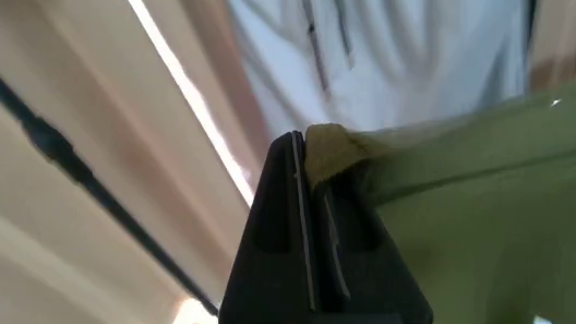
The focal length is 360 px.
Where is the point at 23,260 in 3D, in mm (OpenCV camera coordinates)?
(-554, 206, 720)

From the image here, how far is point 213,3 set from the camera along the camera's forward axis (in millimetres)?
583

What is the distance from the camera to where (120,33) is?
1.731 feet

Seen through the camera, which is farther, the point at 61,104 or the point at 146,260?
the point at 146,260

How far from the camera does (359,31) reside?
41.8cm

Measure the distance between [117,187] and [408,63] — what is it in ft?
1.880

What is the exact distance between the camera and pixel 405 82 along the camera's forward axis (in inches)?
16.08

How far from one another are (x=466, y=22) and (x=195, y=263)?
2.666ft

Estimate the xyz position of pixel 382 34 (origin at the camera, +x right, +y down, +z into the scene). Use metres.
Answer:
(0.104, -0.142, 0.393)

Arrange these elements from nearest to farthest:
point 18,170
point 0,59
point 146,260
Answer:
1. point 0,59
2. point 18,170
3. point 146,260

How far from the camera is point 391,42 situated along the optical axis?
1.276ft

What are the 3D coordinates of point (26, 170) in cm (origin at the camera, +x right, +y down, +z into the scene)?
(-46.7, 1.6, 61.4)

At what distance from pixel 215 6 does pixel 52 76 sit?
0.282m

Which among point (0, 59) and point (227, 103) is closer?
point (0, 59)

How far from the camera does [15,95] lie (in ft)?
1.221

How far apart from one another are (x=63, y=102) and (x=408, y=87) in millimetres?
526

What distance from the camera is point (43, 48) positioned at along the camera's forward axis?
51.7cm

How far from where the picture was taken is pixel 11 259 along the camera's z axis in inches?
28.49

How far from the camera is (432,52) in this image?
13.37 inches

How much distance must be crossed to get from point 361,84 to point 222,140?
1.036 feet

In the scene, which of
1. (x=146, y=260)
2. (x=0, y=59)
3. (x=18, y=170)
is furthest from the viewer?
(x=146, y=260)

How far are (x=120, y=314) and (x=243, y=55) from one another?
0.724m

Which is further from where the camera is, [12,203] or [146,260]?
[146,260]
